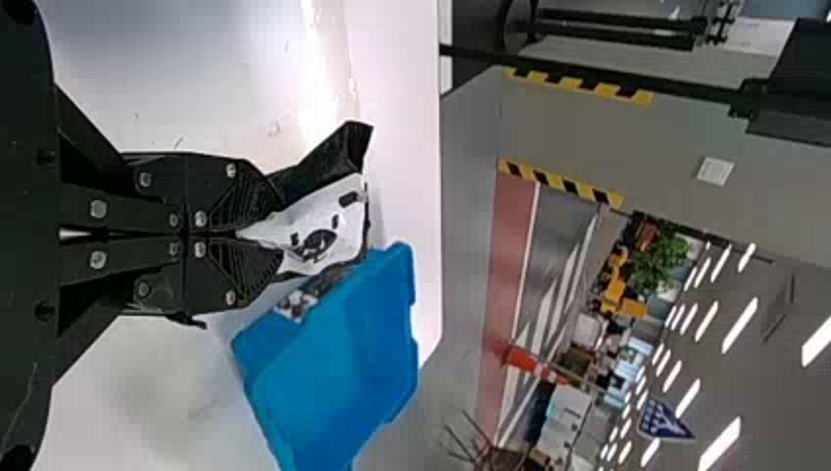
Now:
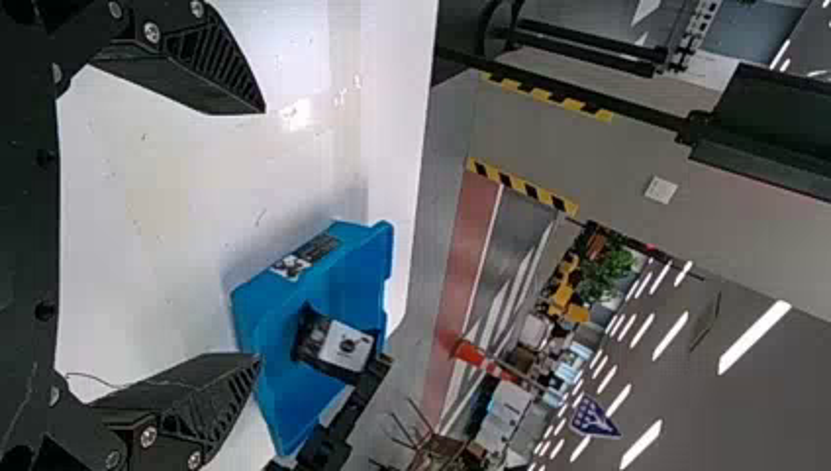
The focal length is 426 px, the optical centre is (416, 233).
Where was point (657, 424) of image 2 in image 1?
[736, 423]
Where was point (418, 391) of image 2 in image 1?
[471, 400]
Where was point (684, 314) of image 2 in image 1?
[754, 301]
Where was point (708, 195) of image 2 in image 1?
[771, 170]
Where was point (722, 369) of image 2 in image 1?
[807, 359]
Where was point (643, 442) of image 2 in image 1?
[722, 443]
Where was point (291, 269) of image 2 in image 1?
[296, 308]
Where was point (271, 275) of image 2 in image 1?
[274, 317]
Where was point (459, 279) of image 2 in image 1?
[502, 285]
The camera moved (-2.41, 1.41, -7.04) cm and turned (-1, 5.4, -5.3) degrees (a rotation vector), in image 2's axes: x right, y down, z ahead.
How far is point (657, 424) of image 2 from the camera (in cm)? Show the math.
In image 1: (736, 423)
Lens distortion: small
Corrected for the turn = (736, 423) rotated by (1, -5.4, 5.3) degrees = (658, 428)
Shift in y = 428 − 424 = 4 px, too small to triangulate
Estimated depth ≈ 524.8 cm
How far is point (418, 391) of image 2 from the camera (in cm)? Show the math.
In image 1: (471, 400)
Lens distortion: small
Corrected for the turn = (471, 400) rotated by (1, -5.4, 5.3) degrees = (415, 393)
Shift in x = 415 − 418 = -3 px, too small to triangulate
Estimated depth ≈ 456.5 cm
